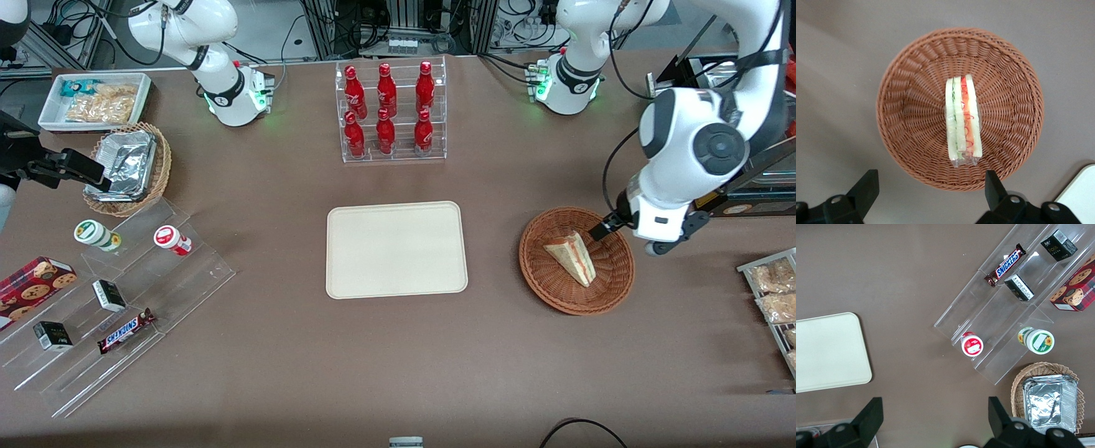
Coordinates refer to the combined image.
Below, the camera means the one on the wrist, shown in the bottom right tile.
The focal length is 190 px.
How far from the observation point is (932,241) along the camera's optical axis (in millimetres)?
567

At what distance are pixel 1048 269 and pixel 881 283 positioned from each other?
0.520 meters

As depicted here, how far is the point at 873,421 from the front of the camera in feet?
0.412

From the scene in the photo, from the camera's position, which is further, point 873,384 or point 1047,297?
point 873,384

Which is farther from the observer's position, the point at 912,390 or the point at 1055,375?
the point at 912,390

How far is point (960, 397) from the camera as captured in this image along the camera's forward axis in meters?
0.665

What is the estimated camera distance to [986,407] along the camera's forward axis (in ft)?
2.206

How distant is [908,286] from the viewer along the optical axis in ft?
1.953

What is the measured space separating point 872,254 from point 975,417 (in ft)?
2.151

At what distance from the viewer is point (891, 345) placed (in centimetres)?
63.4

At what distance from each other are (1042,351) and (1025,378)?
10.10 inches

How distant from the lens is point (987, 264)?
0.572 meters

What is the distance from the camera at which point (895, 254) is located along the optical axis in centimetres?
57.7

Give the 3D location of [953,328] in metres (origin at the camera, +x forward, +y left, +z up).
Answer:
(0.620, -0.018, 0.021)

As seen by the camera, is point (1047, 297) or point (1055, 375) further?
point (1055, 375)

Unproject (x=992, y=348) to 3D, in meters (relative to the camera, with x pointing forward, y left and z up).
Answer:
(0.590, -0.142, -0.044)

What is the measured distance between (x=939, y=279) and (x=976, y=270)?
117 mm

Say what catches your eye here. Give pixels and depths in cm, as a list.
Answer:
- cream tray (828,353): 64.5 cm
